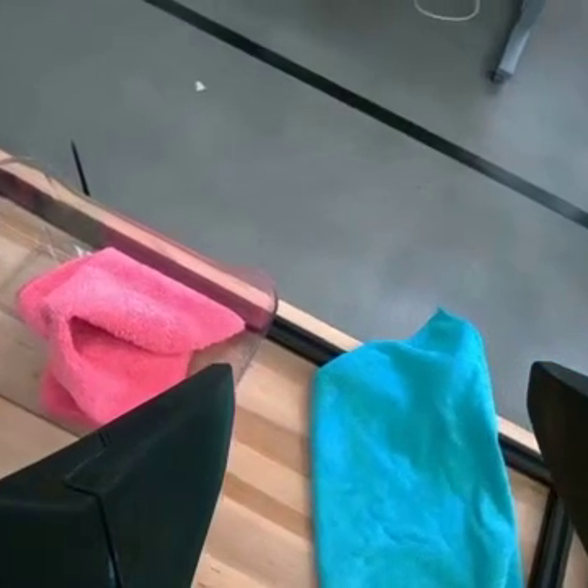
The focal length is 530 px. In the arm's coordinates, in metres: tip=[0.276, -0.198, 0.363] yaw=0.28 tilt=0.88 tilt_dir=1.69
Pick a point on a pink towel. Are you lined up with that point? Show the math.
Pink towel: at (123, 320)
Where the gripper would land if lowered straight down: (265, 535)
Error right in the image ~ -0.132 m
Error up in the image ~ 0.158 m
Image right, in the arm's axes = (cos(yaw), sin(yaw)) = (cos(0.28), sin(0.28)) = (0.961, 0.276)
Image up, in the arm's axes = (-sin(yaw), cos(yaw)) = (-0.276, 0.961)
Move = error right * image right + error up * image up = -0.132 * (0.961, 0.276) + 0.158 * (-0.276, 0.961) = (-0.170, 0.115) m
Goal = tip + move = (0.276, -0.198) + (-0.170, 0.115) = (0.106, -0.083) m
Length of the move = sqrt((-0.170)**2 + 0.115**2) = 0.205 m
Lined up (within 0.02 m)? 0.205 >= 0.02, so no
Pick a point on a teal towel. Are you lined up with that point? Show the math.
Teal towel: at (414, 500)
Where the gripper would land if lowered straight down: (265, 535)
Error right in the image ~ 0.128 m
Error up in the image ~ 0.030 m
Image right, in the arm's axes = (cos(yaw), sin(yaw)) = (cos(0.28), sin(0.28)) = (0.961, 0.276)
Image up, in the arm's axes = (-sin(yaw), cos(yaw)) = (-0.276, 0.961)
Move = error right * image right + error up * image up = 0.128 * (0.961, 0.276) + 0.030 * (-0.276, 0.961) = (0.115, 0.064) m
Goal = tip + move = (0.276, -0.198) + (0.115, 0.064) = (0.391, -0.134) m
Length of the move = sqrt(0.115**2 + 0.064**2) = 0.132 m
Lined up (within 0.02 m)? 0.132 >= 0.02, so no
